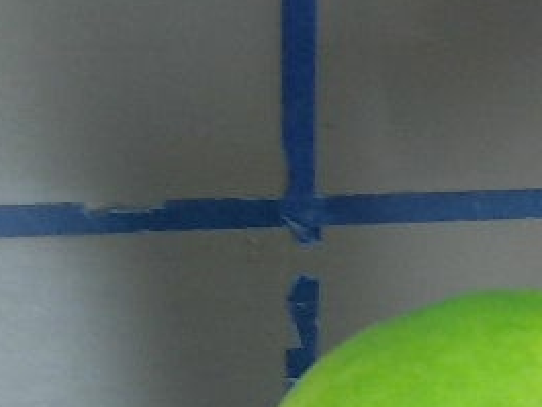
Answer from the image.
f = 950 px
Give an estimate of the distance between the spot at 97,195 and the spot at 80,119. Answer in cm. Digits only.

2.3

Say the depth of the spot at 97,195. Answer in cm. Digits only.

28.7

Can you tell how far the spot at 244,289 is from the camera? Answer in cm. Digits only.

30.0

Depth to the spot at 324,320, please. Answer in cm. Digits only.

30.4

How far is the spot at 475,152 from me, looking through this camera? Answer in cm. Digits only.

28.9

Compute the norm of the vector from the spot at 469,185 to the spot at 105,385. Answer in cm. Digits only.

12.9

